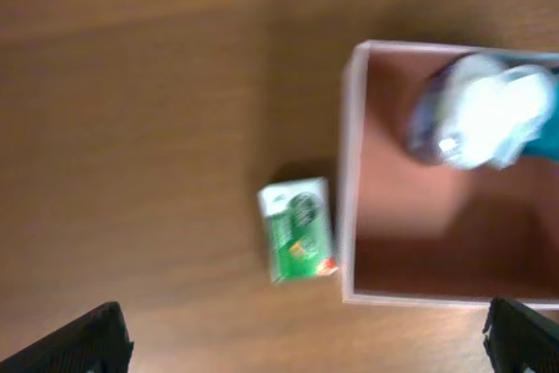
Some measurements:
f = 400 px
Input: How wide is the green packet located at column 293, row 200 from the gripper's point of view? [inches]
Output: Close to 2.2in.
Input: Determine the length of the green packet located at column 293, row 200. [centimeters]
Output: Roughly 8.7cm at its longest.
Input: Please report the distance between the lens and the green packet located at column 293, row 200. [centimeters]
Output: Estimated at 35.9cm.
